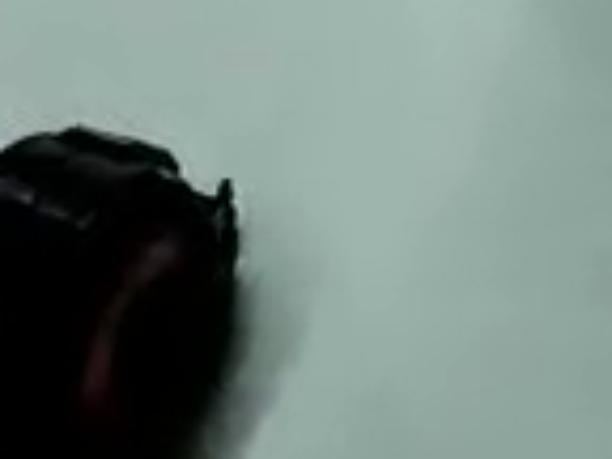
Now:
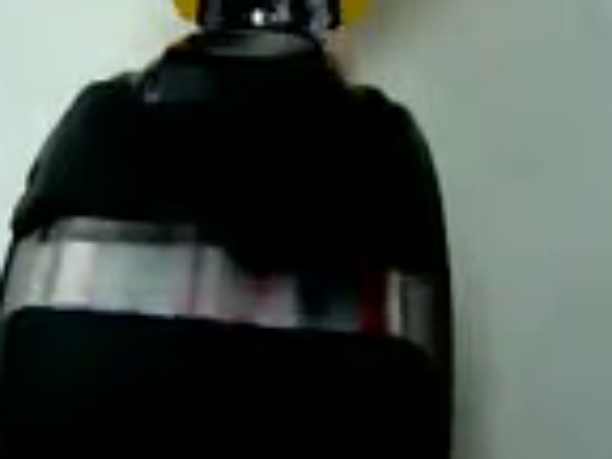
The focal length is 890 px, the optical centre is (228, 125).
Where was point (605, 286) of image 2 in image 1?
[386, 349]
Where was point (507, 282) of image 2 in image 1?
[320, 327]
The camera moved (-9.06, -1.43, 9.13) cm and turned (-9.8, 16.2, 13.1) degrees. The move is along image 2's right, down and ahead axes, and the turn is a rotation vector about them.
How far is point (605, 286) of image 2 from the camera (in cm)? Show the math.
Match in image 1: (386, 349)
Lens distortion: too large to triangulate
Estimated depth: about 16.0 cm
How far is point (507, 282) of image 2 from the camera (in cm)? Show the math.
Match in image 1: (320, 327)
Lens distortion: too large to triangulate
Estimated depth: about 16.2 cm
